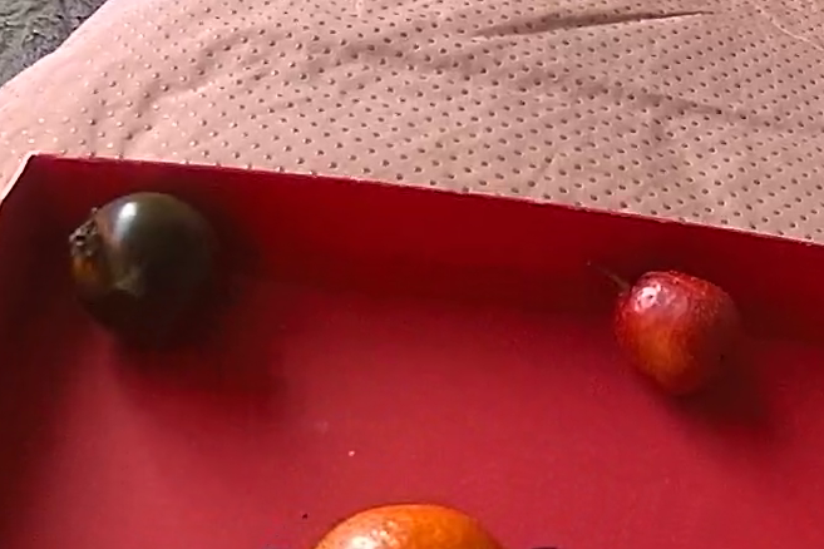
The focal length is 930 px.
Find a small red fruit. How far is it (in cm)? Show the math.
Pixel: (672, 324)
Edge pixels: (618, 302), (725, 355)
Apparent span = √((725 − 618)² + (355 − 302)²) = 119 px
Real span ≈ 3.0 cm
Depth = focal length × real span ÷ apparent span = 930 × 3.0 ÷ 119 = 23.4 cm
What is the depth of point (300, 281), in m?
0.247
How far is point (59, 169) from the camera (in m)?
0.226
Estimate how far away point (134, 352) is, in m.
0.228
